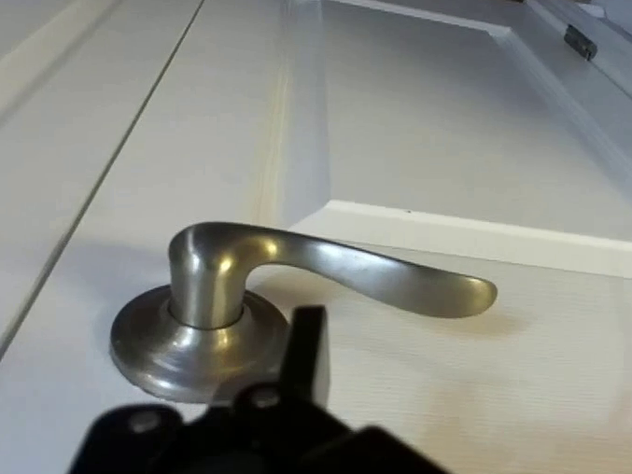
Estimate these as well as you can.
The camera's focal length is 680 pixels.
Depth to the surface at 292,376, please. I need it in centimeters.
I'd estimate 12.5 cm.

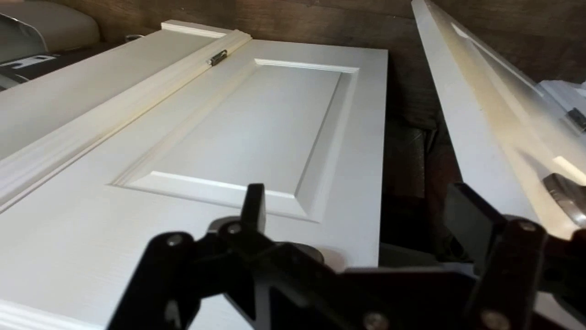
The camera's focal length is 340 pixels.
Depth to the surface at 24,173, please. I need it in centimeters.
I'd estimate 46.5 cm.

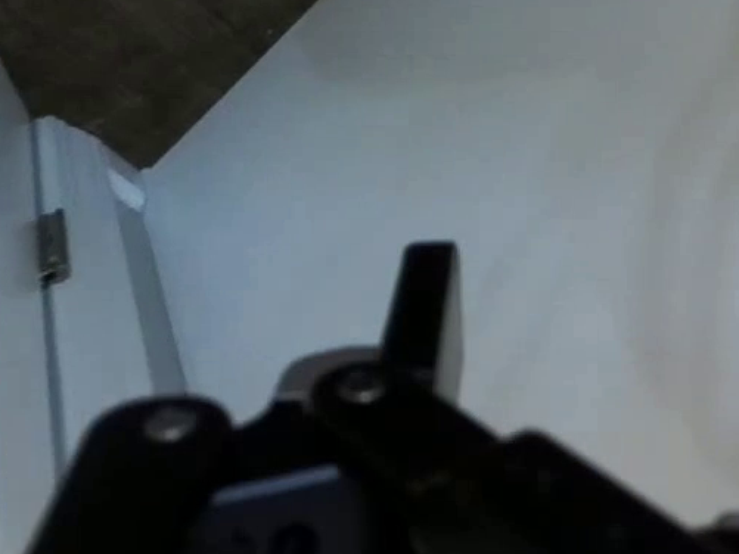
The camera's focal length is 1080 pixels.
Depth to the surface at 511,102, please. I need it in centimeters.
I'd estimate 81.2 cm.

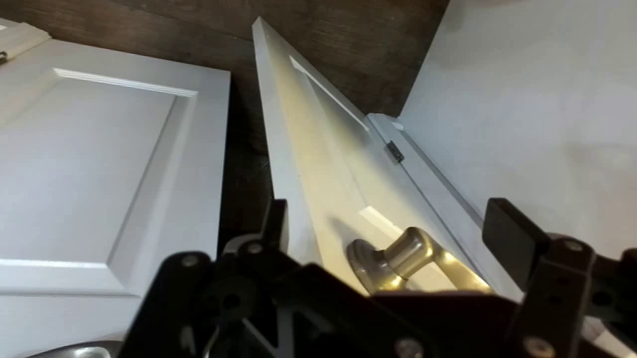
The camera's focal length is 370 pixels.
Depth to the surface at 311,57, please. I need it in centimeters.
I'd estimate 113.5 cm.

